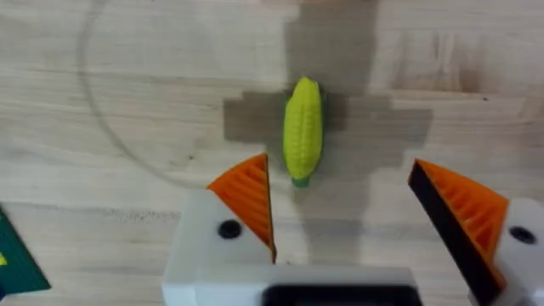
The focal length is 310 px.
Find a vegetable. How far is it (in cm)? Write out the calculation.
Location: (303, 127)
Endpoints: (299, 187), (306, 78)
Size in pixels = √((306 − 299)² + (187 − 78)²) = 109 px
Real size ≈ 9.6 cm
Distance = focal length × real size ÷ size in pixels = 310 × 9.6 ÷ 109 = 27.3 cm
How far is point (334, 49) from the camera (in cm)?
25.4
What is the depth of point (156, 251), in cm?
35.0
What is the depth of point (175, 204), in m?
0.32
